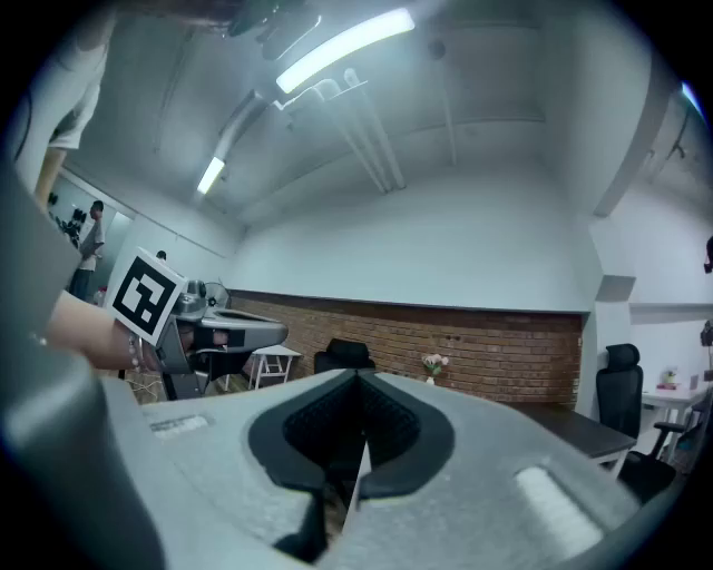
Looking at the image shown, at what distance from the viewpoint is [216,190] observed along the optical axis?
8.169 ft

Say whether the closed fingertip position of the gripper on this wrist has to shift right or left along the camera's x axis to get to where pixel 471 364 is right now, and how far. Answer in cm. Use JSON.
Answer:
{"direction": "right", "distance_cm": 85.6}

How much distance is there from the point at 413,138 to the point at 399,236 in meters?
1.206

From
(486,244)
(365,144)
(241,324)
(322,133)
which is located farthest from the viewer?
(322,133)

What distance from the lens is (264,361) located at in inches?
59.51

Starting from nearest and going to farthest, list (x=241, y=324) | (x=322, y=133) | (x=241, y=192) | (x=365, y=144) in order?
(x=241, y=324) → (x=365, y=144) → (x=322, y=133) → (x=241, y=192)

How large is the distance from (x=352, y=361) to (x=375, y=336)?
1.023 feet

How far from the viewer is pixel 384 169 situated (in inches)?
67.33

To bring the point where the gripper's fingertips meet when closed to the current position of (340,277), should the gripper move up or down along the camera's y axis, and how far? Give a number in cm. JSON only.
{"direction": "up", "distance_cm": 12.6}

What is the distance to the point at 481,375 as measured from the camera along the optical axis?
99.7 centimetres

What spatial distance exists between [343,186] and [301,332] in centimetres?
214.2

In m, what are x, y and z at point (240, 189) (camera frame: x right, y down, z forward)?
(-2.233, -1.778, 2.507)

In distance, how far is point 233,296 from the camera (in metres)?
3.138

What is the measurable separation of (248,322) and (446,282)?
4.444 feet

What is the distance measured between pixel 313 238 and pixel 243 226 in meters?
2.774

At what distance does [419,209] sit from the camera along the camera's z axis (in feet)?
5.264

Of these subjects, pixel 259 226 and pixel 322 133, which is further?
pixel 259 226

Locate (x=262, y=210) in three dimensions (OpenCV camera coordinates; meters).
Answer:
(-2.022, -1.538, 3.052)

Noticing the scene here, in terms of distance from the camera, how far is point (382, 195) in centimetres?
191.8

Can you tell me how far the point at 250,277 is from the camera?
2.716m

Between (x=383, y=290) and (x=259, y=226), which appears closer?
(x=383, y=290)

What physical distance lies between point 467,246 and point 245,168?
324.3cm

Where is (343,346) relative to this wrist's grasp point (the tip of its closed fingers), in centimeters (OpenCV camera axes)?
(-12.5, 46.7, 124.5)

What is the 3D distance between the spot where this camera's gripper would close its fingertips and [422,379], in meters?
1.384

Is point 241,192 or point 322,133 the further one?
point 241,192

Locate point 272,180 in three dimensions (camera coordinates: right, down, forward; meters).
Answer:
(-1.437, -1.716, 2.334)

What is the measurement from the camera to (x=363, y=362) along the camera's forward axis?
1353mm
